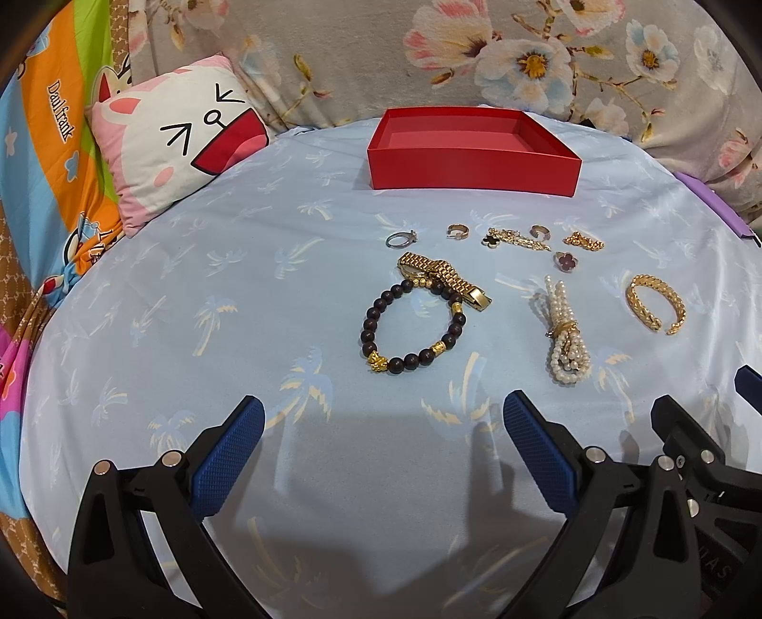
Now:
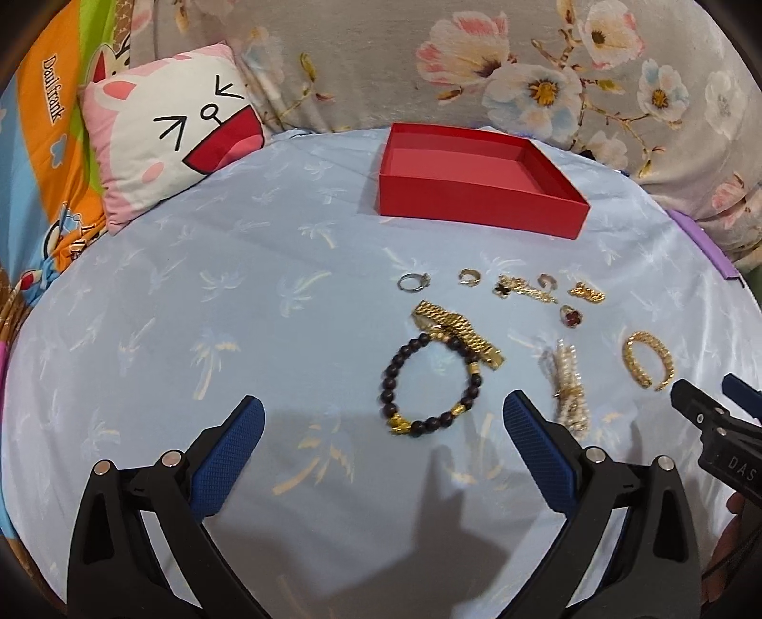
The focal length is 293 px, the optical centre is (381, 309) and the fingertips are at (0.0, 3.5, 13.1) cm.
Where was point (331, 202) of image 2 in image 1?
[329, 183]
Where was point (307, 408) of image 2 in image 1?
[292, 353]
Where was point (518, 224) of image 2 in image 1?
[511, 185]
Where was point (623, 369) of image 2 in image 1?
[627, 310]
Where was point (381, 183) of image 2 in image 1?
[370, 157]
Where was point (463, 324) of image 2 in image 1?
[446, 269]
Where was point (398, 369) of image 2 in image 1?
[379, 313]
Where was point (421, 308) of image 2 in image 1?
[404, 259]
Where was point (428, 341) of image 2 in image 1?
[412, 287]
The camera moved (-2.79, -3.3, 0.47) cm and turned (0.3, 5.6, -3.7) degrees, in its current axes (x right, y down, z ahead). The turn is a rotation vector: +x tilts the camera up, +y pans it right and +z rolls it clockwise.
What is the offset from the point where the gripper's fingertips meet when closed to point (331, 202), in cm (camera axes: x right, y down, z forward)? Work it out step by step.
In image 1: (329, 183)
Lens distortion: small
Corrected for the turn = (329, 183) rotated by (-0.3, -5.6, 3.7) degrees = (307, 178)
Shift in x = 307 - 331 = -24 px
Pixels from centre = 307 - 381 = -74 px
Depth = (focal length * move right - pixels from centre * move ahead) / shift = (293 * (-2.79) - (-74) * 0.47) / (-24) = (-817.47 - (-34.78)) / (-24) = -782.69 / (-24) = 32.6 cm
Right of the camera ≈ -5.9 cm
Down from the camera ≈ -12.6 cm
From the fingertips = (right, down, depth) - fingertips = (-5.9, -12.6, 32.6) - (0.0, 3.5, 13.1) = (-5.9, -16.1, 19.5) cm
Would closing now pinch that exact spot? no
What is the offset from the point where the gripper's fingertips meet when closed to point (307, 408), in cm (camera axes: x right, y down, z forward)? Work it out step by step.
In image 1: (292, 353)
Lens distortion: too large to triangulate
Estimated depth ≈ 15.4 cm
Right of the camera ≈ -4.1 cm
Down from the camera ≈ 5.6 cm
From the fingertips = (right, down, depth) - fingertips = (-4.1, 5.6, 15.4) - (0.0, 3.5, 13.1) = (-4.1, 2.1, 2.3) cm
Would closing now pinch that exact spot? no
